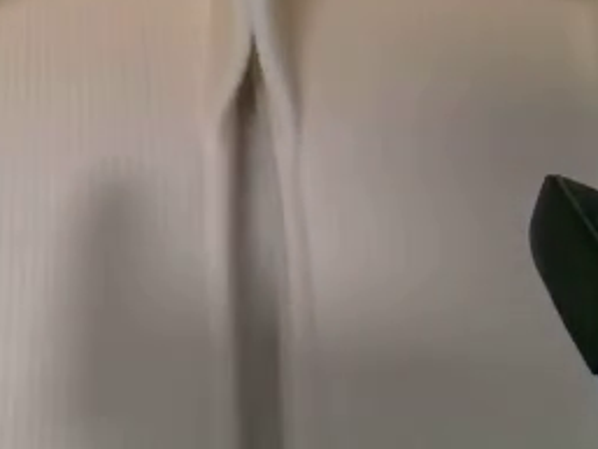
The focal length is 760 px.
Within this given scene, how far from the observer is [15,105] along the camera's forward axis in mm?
199

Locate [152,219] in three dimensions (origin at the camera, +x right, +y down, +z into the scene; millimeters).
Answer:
(-37, -1, 189)

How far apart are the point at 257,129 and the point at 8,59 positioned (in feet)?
0.236

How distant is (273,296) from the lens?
189 mm

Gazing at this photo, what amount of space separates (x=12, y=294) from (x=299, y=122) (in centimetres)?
8.7

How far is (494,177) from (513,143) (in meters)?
0.012

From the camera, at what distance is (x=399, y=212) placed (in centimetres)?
19.9

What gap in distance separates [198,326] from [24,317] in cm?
4.1

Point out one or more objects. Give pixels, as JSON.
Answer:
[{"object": "cream slippers", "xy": [68, 380]}]

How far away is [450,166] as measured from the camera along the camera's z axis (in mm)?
205

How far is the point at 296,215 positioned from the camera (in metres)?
0.197

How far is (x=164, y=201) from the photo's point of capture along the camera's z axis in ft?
0.630

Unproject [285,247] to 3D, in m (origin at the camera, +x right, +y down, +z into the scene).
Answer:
(-0.004, 0.006, 0.193)

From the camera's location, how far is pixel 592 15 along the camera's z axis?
223 mm

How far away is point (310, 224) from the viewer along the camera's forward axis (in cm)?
19.6
